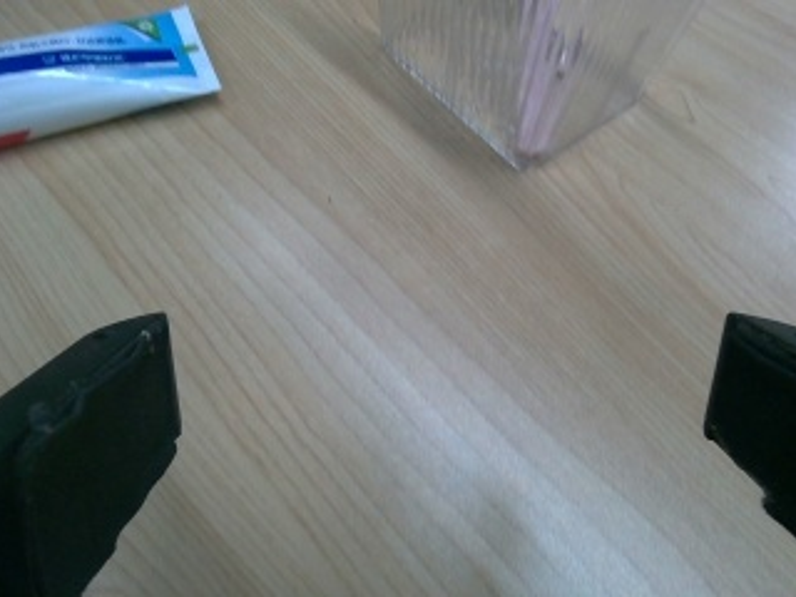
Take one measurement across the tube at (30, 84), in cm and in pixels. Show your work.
Physical span ≈ 3.8 cm
Opposite edges: (20, 42), (44, 136)
Span in pixels = sqrt((44 - 20)^2 + (136 - 42)^2) = 97 px
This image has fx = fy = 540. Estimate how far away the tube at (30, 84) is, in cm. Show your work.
Depth = focal length * physical span / span in pixels = 540 * 3.8 / 97 = 21.2 cm
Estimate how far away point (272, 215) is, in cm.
21.3
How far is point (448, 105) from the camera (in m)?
0.235
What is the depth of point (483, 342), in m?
0.189
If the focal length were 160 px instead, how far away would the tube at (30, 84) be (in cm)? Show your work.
Depth = focal length * physical span / span in pixels = 160 * 3.8 / 97 = 6.3 cm
